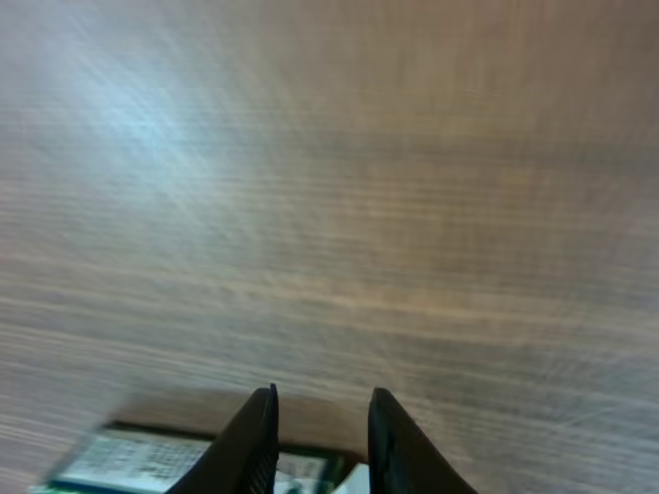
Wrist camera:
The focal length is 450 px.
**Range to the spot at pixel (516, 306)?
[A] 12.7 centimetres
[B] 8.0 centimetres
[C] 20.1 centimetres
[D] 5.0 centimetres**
[A] 12.7 centimetres

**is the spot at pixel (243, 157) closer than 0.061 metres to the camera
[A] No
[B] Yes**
[A] No

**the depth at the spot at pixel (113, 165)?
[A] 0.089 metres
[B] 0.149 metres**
[B] 0.149 metres

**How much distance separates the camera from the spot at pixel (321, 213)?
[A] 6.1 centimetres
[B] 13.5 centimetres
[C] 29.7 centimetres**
[B] 13.5 centimetres

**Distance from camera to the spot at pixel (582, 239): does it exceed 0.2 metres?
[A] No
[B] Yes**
[A] No

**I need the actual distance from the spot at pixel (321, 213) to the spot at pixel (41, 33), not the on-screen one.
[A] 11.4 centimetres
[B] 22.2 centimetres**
[A] 11.4 centimetres

